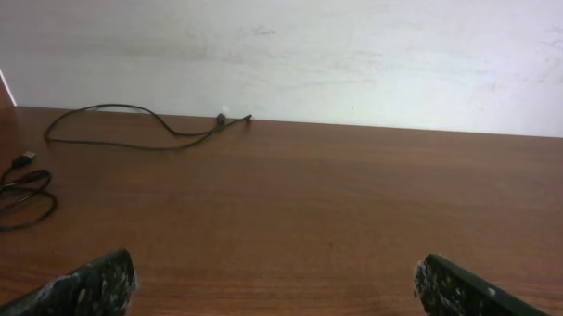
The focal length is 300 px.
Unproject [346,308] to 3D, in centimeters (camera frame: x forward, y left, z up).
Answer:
(26.8, -5.8, -13.5)

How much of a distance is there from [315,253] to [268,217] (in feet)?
0.252

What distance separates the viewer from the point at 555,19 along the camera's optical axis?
0.524 m

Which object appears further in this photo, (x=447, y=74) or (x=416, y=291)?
(x=447, y=74)

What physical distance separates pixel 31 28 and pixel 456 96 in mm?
822

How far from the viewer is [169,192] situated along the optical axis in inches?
15.80

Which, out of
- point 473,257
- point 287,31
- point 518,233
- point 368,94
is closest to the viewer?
point 473,257

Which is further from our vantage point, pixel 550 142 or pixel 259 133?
pixel 550 142

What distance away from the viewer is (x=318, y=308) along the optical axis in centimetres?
26.7

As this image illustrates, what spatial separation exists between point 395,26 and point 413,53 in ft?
0.202

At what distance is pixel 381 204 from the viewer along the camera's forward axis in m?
0.405

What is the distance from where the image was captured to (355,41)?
1.811 ft

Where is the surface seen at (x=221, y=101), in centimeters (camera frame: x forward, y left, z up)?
(61.6, 12.3, 11.5)

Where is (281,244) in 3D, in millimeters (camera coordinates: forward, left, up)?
(332, 0, -95)

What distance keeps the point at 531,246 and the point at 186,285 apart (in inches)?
15.34

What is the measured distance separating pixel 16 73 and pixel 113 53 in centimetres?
21.2

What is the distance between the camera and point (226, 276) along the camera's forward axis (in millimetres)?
291

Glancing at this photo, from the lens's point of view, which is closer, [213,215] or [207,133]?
[213,215]

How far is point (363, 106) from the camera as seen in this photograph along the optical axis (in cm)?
61.3

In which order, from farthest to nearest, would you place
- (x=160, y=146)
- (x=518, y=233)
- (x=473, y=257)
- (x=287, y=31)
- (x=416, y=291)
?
(x=287, y=31) > (x=160, y=146) > (x=518, y=233) > (x=473, y=257) > (x=416, y=291)

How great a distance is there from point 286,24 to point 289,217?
0.356 metres

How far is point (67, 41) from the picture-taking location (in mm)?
565

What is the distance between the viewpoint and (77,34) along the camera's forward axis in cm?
55.9
